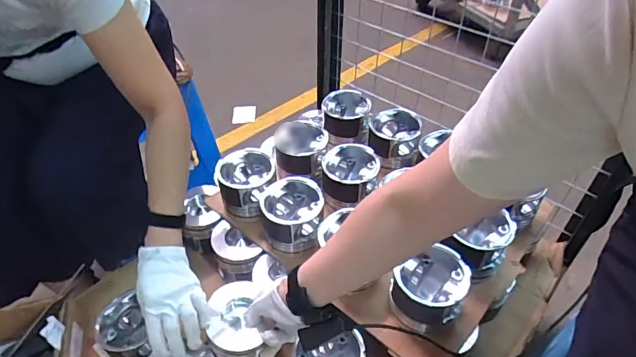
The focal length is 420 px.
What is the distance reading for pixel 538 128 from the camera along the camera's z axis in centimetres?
26.7

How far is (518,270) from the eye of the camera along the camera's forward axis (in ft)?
2.421

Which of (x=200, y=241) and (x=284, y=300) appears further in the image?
(x=200, y=241)

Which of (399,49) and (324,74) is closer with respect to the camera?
(399,49)

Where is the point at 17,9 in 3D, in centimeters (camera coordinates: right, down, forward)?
(-37.1, -20.9, 52.1)

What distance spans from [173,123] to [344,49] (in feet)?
1.598

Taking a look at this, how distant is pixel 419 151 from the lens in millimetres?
892

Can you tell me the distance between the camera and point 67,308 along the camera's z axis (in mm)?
719

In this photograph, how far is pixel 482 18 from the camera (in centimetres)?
166.4

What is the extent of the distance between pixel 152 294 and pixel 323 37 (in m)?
0.709

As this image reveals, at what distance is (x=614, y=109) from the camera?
0.232 meters

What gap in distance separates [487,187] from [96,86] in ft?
2.111

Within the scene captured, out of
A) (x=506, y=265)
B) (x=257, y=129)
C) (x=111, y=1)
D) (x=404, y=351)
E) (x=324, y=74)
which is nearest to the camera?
(x=111, y=1)

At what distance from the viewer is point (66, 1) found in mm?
506

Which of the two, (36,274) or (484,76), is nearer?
(36,274)

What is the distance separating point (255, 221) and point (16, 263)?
461 mm

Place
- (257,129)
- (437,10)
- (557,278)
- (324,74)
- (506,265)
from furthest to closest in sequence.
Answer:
(437,10) → (257,129) → (324,74) → (557,278) → (506,265)

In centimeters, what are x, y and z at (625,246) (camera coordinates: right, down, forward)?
(33.9, 7.5, 46.6)

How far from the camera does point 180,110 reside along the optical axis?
693 millimetres

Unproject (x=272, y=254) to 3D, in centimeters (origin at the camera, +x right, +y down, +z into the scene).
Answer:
(-8.5, 14.3, 79.0)

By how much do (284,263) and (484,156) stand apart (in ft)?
1.744

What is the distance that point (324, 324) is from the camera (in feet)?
1.867

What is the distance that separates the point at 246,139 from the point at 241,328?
0.943 m
